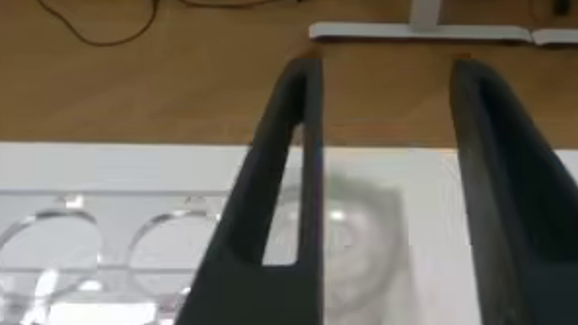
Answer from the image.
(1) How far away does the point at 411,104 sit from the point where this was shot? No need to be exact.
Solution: Around 5 feet.
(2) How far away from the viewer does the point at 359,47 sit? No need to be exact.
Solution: Maybe 5 feet.
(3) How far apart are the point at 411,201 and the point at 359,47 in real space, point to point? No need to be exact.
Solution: Best guess: 5 feet.
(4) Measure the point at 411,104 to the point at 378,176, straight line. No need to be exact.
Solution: Close to 4 feet.
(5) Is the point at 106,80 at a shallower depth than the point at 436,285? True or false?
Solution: false
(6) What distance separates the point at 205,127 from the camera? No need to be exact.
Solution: About 5 feet.
